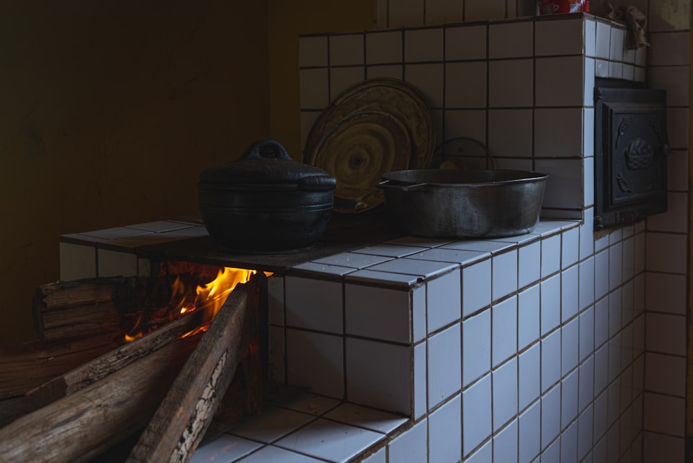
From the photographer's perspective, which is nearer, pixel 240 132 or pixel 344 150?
pixel 344 150

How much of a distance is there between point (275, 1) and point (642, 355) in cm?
240

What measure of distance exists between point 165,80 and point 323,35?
4.22ft

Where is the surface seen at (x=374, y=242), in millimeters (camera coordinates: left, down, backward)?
(-67, 26, -1883)

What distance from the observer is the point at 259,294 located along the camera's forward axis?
5.39 feet

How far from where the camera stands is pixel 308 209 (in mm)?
1737

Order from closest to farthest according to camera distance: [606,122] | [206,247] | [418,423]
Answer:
1. [418,423]
2. [206,247]
3. [606,122]

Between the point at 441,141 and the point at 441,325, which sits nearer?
the point at 441,325

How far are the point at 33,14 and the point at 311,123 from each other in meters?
1.28

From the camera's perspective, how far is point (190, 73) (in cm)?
360

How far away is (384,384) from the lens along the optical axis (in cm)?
152

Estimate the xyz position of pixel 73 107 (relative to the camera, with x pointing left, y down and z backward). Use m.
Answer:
(1.10, -0.50, -3.18)

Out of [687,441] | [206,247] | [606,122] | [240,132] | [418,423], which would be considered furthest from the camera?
[240,132]

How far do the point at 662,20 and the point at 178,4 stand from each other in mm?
2061

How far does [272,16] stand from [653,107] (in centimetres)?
211

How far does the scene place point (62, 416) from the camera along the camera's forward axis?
3.96 ft

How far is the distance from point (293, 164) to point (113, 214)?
1.84 metres

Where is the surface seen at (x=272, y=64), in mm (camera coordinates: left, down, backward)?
(371, -837, -3971)

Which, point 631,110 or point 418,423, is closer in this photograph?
point 418,423

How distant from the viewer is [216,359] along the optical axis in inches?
54.8

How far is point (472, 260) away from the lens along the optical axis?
165 centimetres

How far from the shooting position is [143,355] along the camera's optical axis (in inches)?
57.0

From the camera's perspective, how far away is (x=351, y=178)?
232 cm
